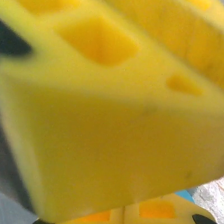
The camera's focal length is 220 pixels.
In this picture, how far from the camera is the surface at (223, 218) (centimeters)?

19.4 cm

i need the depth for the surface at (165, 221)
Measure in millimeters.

60 mm

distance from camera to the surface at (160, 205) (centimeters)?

7.1 cm

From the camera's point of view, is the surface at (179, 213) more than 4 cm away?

Yes

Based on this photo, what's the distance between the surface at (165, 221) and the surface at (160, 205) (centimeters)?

1.1 cm

